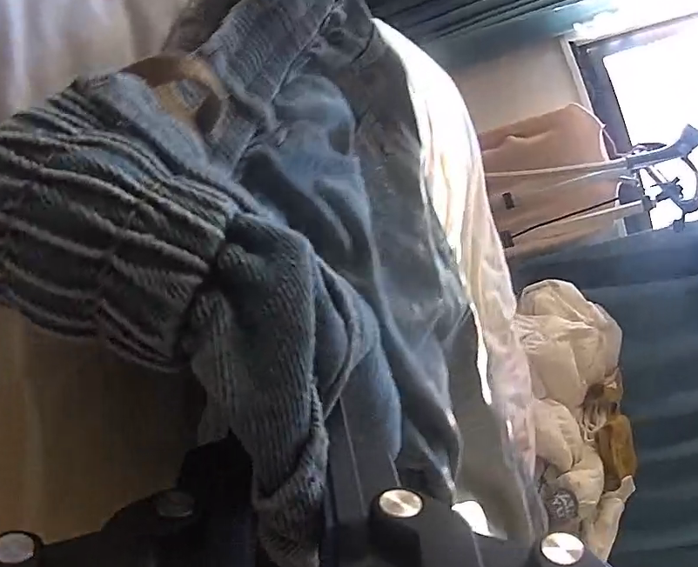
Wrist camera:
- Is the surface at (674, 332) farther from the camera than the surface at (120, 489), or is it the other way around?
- The surface at (674, 332).
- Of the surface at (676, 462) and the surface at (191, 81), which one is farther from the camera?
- The surface at (676, 462).
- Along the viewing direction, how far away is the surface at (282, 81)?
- Approx. 10.1 in.
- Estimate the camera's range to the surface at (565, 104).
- Approx. 55.8 in.
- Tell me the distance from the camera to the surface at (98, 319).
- Approx. 3.1 in.
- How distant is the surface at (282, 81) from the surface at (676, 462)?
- Approx. 69.2 in.
